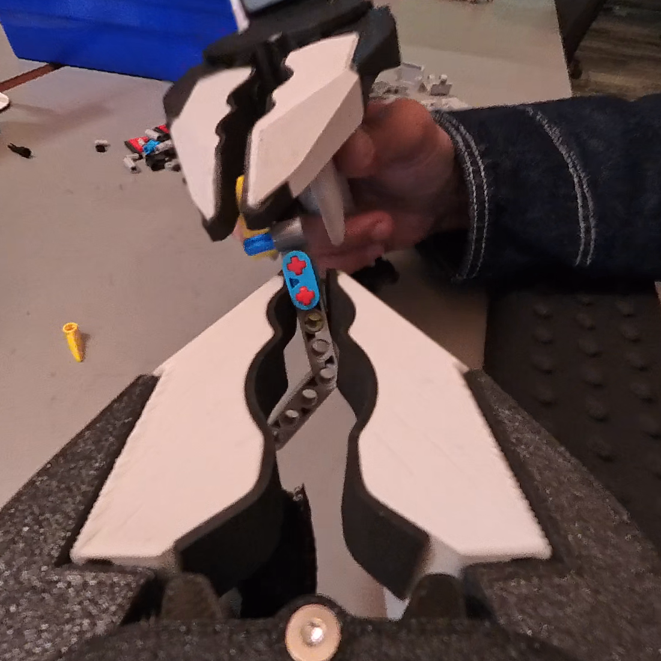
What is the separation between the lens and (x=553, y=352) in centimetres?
25.5

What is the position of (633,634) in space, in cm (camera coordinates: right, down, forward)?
(3.5, 3.5, 5.7)

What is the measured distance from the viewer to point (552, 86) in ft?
2.089

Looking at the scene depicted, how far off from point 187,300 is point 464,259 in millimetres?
167

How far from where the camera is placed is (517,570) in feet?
0.208

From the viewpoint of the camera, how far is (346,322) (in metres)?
0.123

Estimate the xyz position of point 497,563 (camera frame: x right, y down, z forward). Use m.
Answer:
(0.022, 0.030, 0.064)

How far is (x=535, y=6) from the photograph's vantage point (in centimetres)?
103.1

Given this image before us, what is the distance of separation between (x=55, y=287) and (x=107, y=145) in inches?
7.55

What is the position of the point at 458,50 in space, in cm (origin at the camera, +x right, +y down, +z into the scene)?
(19.4, -42.8, 73.2)

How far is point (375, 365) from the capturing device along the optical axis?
97 mm

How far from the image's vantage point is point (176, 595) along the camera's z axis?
2.30 inches

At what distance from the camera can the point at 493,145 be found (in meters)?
0.264

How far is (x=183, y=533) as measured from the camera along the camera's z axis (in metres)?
0.065

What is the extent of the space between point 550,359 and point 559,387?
0.018 meters
